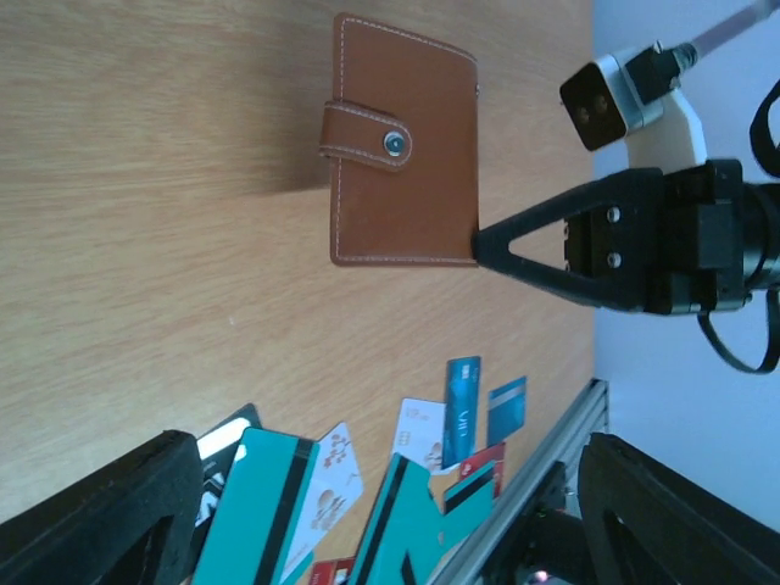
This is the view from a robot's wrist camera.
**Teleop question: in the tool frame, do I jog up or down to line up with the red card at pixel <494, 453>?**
down

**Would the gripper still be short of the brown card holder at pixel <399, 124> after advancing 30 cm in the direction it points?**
no

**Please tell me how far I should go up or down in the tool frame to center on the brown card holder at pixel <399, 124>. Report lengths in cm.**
up: 4.7 cm

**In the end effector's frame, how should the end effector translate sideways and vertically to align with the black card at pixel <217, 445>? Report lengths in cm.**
left: 7.8 cm and down: 8.4 cm

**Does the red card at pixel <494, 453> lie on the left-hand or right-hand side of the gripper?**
right

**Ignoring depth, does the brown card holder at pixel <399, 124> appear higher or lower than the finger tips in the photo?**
higher

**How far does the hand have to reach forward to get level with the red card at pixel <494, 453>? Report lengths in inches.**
10.2 in

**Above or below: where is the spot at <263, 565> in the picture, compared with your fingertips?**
below

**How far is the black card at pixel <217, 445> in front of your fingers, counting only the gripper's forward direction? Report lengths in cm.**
8.9 cm

